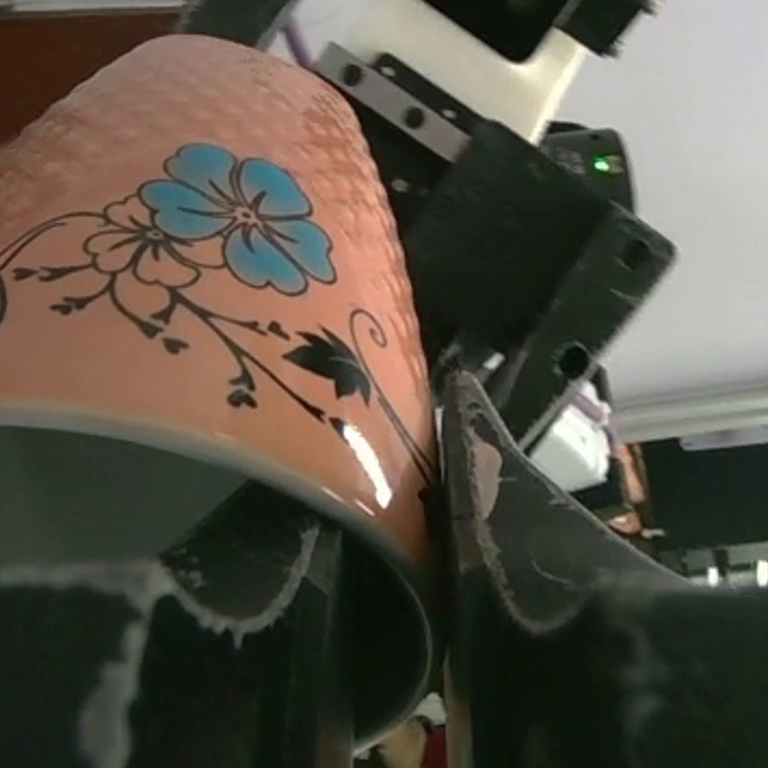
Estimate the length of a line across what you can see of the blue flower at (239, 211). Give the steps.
Physical size ≈ 2.5 cm
Edges: (165, 166), (333, 268)
Size in pixels = √((333 − 165)² + (268 − 166)²) = 197 px
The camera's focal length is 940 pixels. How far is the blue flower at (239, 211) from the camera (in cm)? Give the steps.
Distance = focal length × physical size ÷ size in pixels = 940 × 2.5 ÷ 197 = 11.9 cm
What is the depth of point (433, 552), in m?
0.079
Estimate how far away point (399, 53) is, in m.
0.255
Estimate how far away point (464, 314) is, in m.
0.247
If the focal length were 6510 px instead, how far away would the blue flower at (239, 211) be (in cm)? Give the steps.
Distance = focal length × physical size ÷ size in pixels = 6510 × 2.5 ÷ 197 = 82.6 cm
